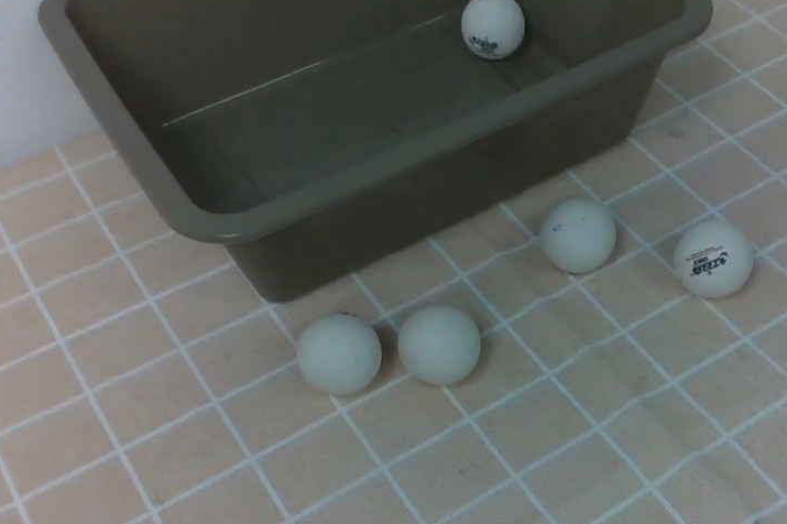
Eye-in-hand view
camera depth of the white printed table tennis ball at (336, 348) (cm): 45.8
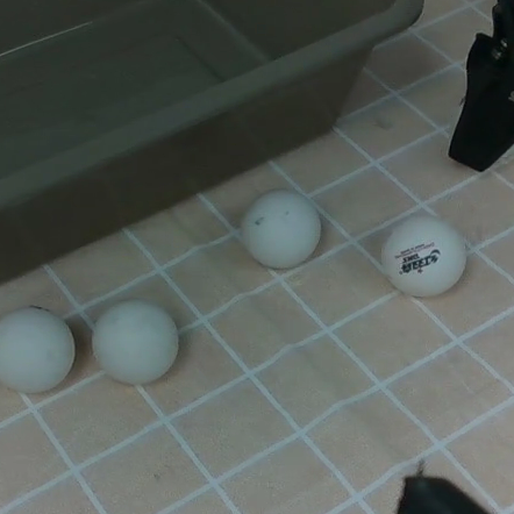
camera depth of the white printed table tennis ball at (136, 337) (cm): 46.8
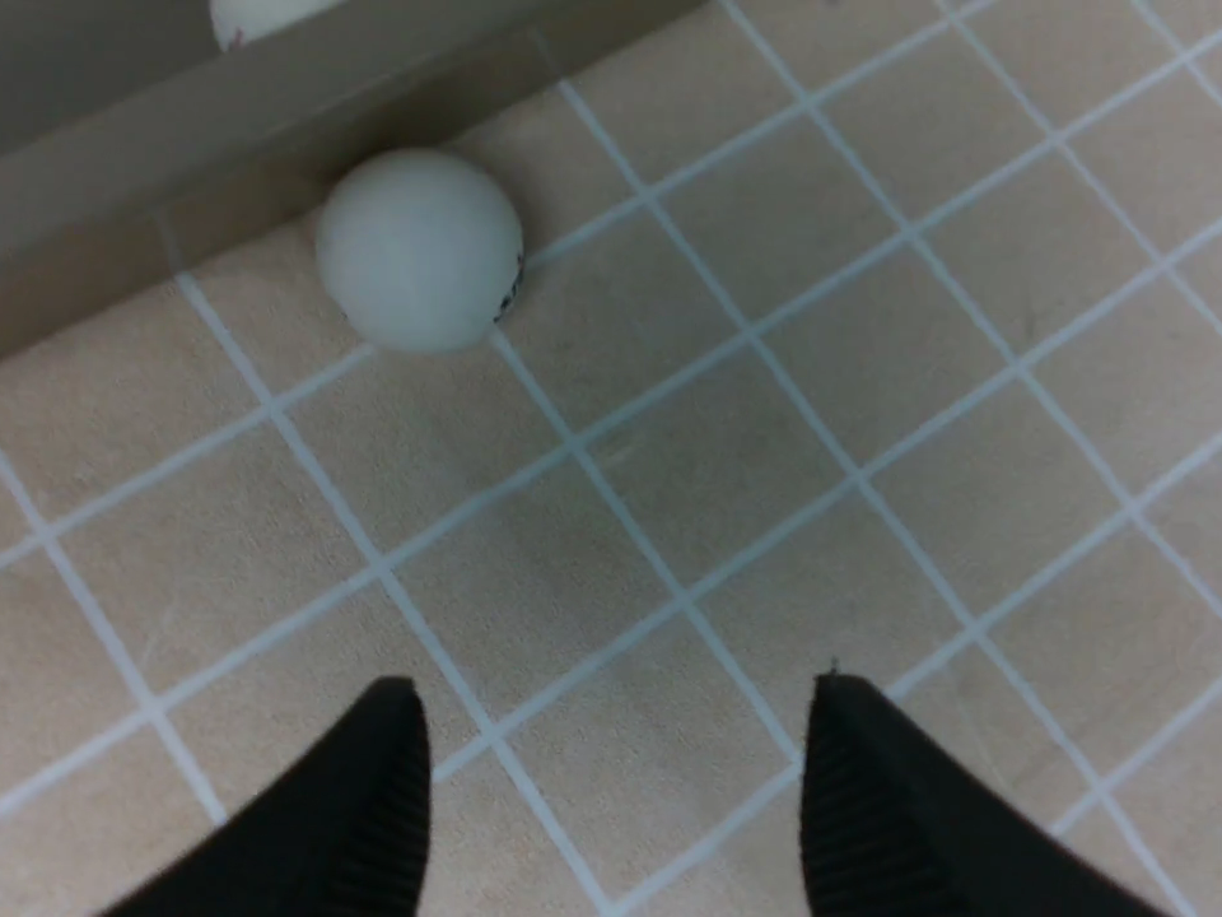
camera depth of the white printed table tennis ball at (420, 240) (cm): 20.9
